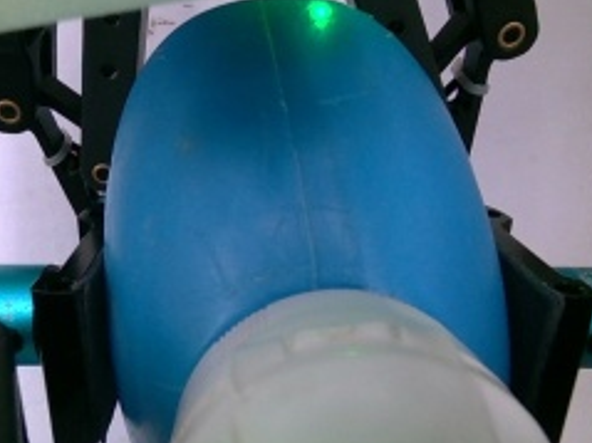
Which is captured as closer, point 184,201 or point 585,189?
point 184,201

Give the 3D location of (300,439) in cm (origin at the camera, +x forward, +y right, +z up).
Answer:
(5.1, 0.0, -2.1)

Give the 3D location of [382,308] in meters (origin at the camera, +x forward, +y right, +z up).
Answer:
(0.066, 0.010, -0.010)

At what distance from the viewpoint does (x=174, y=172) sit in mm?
80

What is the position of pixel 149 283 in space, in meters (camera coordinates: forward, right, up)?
(0.078, -0.022, -0.009)

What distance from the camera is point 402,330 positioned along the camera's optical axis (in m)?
0.062

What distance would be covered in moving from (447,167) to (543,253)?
0.865ft

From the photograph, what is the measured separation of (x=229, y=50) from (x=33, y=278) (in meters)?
0.049

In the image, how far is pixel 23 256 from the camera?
0.938ft

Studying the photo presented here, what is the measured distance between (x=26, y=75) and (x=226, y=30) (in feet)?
0.197

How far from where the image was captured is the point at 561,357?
83 mm

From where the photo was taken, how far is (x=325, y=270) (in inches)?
2.91

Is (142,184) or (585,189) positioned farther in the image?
(585,189)

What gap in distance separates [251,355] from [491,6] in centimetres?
11.1

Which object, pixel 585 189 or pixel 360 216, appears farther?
pixel 585 189

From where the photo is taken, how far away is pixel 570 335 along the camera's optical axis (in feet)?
0.269

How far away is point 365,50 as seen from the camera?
89mm

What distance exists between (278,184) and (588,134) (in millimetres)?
297

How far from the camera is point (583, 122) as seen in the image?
0.319 m

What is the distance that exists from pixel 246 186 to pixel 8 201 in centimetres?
25.5

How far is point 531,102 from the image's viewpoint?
314mm
